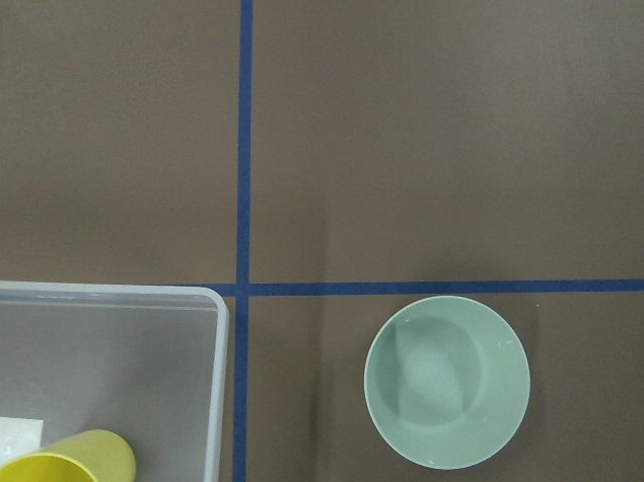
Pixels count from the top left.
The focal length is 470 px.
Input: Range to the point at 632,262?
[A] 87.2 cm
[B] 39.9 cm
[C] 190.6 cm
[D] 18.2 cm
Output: B
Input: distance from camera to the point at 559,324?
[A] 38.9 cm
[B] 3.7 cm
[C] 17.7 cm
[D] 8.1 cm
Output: A
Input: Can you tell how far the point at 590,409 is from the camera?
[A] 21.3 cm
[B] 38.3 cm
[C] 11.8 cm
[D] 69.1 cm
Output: B
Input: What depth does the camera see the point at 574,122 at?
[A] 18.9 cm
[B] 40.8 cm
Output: B
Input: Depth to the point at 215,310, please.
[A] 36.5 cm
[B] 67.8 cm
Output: A
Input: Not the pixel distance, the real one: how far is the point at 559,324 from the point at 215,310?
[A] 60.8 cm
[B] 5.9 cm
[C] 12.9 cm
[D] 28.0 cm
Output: D
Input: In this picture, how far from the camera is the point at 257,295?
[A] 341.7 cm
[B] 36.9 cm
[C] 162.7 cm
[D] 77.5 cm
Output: B
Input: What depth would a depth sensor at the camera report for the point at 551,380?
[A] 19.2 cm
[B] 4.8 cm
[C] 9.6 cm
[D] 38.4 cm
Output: D
